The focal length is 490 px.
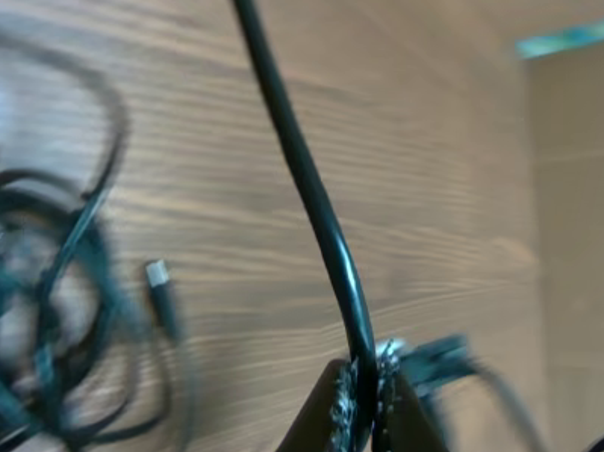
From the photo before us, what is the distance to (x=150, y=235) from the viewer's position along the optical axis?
11.72 inches

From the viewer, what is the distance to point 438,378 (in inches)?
8.68

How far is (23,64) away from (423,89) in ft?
1.409

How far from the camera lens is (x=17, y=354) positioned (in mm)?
244

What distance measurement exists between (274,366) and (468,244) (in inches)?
14.71

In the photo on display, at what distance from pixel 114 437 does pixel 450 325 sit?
1.350 ft

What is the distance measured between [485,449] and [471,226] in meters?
0.297

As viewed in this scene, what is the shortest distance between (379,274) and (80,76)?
30.1 centimetres

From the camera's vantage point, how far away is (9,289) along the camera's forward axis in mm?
243

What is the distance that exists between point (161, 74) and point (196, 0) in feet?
0.207

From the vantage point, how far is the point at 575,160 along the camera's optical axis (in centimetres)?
84.3

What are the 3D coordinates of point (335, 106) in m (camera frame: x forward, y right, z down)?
(0.438, 0.031, -0.107)

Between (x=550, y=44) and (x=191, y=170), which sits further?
(x=550, y=44)

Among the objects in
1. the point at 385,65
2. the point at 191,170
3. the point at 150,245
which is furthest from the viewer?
the point at 385,65

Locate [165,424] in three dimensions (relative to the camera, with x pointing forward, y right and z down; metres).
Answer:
(0.296, -0.076, 0.113)

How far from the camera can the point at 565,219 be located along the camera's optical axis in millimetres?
852

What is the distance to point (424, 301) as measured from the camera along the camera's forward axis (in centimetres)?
53.4

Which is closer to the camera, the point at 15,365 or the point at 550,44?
the point at 15,365

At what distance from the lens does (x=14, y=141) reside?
0.249 m

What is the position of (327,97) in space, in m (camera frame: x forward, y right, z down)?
(0.431, 0.024, -0.113)

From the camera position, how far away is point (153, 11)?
12.15 inches

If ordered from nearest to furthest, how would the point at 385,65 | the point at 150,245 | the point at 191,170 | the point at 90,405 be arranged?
the point at 90,405 → the point at 150,245 → the point at 191,170 → the point at 385,65

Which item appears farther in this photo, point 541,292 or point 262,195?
point 541,292
